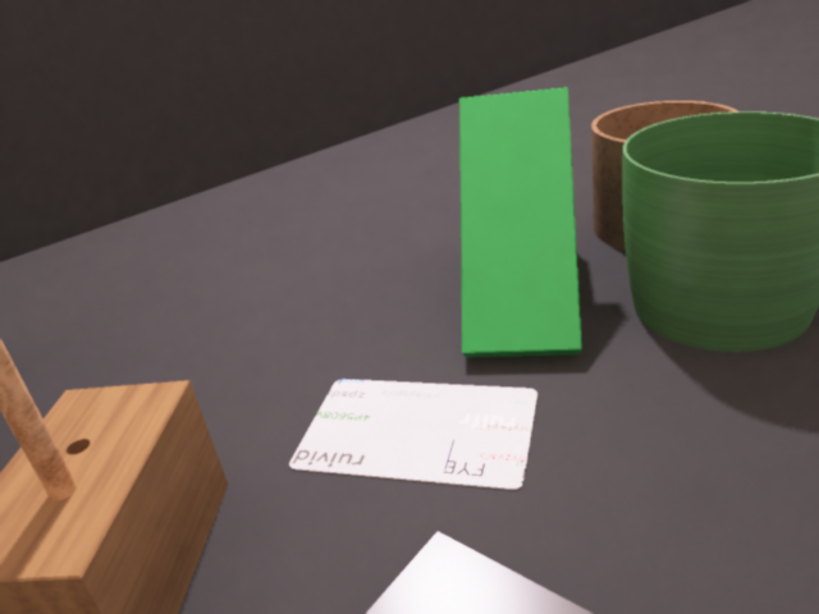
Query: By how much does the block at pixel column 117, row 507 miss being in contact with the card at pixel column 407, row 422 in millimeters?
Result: 23 millimetres.
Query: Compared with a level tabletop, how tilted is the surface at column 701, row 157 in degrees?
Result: 88 degrees.
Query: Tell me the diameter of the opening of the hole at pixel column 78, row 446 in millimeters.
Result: 7 millimetres.
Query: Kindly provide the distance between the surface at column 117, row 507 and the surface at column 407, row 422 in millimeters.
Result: 115 millimetres.
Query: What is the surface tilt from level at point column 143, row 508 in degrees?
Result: 90 degrees.
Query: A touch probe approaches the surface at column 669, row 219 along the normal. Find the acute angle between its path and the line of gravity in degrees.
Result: 89 degrees.
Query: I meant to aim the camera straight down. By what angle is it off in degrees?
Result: 60 degrees.
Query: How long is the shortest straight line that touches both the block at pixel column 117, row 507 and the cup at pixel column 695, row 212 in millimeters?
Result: 180 millimetres.
